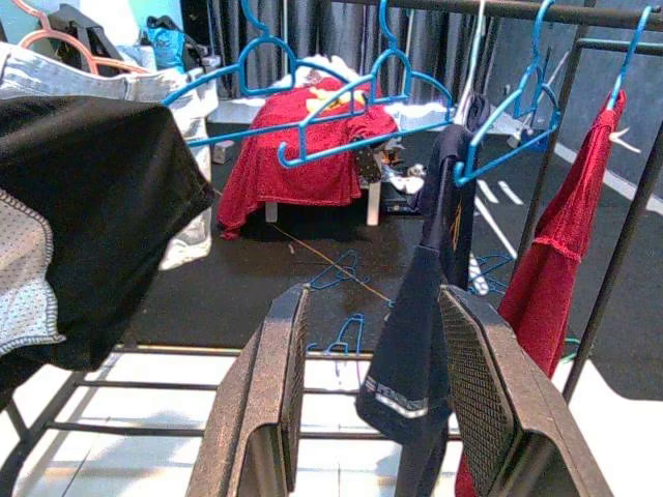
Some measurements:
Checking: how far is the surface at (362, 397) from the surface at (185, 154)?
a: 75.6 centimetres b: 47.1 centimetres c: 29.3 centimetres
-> c
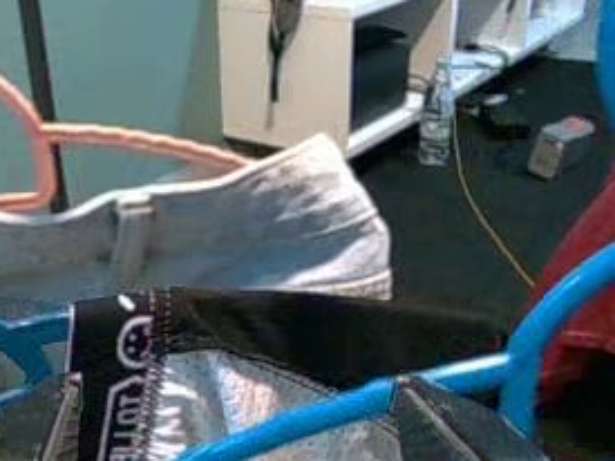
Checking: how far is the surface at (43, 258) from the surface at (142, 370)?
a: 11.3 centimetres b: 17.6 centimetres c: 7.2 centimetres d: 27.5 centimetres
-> c
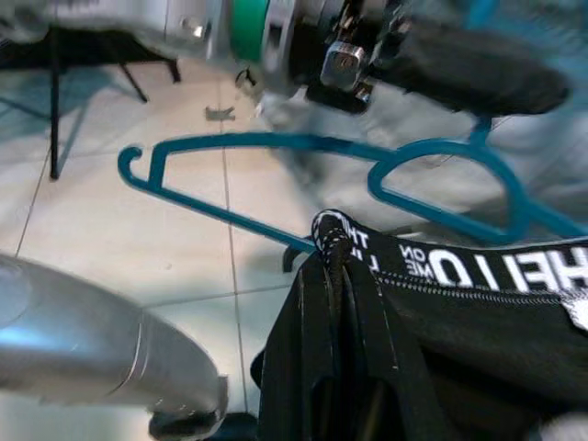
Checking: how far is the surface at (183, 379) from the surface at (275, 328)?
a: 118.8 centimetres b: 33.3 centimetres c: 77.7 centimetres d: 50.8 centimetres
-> b
